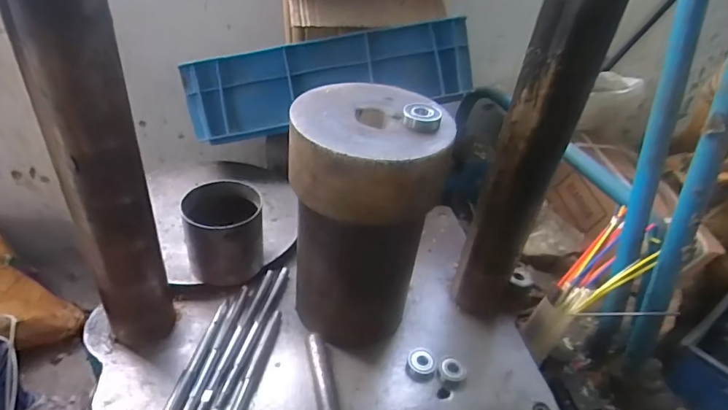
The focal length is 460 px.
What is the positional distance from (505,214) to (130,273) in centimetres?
37.5

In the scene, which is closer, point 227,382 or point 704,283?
point 227,382

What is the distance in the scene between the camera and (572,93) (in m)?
0.413

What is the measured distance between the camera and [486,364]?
20.47 inches

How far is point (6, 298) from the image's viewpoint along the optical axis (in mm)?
884

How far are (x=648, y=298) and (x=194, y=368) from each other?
1.656 feet

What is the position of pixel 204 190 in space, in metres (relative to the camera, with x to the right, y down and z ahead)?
(-0.181, -0.017, 0.523)

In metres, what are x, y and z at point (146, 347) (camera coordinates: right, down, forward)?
(-0.226, 0.149, 0.480)

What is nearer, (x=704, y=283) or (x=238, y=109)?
(x=238, y=109)

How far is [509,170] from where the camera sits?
456 millimetres

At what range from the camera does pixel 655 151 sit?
0.503 metres

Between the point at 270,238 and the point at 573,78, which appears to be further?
the point at 270,238

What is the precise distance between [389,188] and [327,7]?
0.422 metres

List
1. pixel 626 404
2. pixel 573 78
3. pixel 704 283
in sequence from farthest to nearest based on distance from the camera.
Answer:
pixel 704 283
pixel 626 404
pixel 573 78

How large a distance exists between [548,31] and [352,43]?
1.121 ft

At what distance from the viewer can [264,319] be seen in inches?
20.23

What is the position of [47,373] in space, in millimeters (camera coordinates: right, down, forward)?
(-610, 324, 887)

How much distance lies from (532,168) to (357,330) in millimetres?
250

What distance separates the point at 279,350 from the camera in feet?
1.639

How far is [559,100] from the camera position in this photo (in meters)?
0.417

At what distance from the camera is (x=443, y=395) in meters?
0.480

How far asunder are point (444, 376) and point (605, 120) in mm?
797

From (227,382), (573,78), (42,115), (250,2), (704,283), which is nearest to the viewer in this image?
(42,115)
